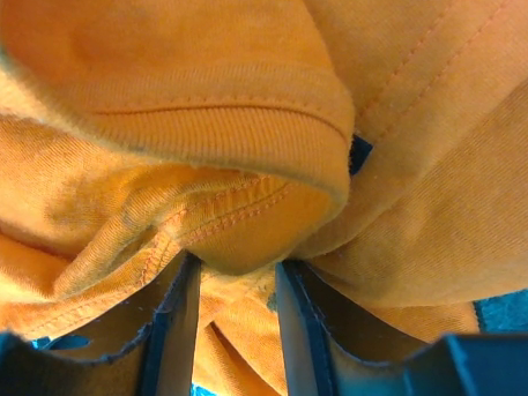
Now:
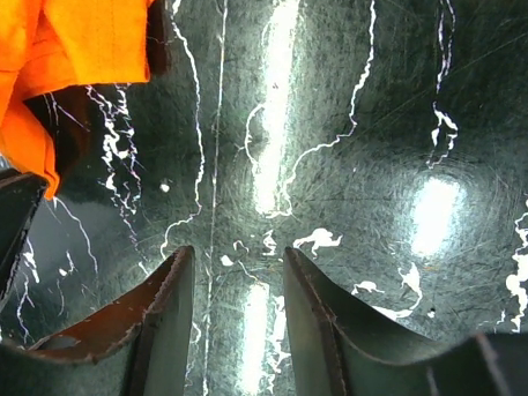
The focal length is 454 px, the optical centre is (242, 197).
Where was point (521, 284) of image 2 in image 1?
out of view
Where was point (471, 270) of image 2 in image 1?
out of view
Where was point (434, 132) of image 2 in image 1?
out of view
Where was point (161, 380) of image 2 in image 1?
on the gripper
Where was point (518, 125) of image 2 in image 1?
out of view
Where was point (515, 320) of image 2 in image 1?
out of view
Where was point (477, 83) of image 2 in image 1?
out of view
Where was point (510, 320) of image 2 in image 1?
out of view
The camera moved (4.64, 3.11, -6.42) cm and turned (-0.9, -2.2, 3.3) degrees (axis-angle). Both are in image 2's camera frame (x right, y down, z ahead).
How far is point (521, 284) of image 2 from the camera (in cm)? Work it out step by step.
In image 1: out of view, so can't triangulate
Depth: about 17.0 cm
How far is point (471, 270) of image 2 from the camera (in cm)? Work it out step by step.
In image 1: out of view, so can't triangulate
Depth: about 17.7 cm
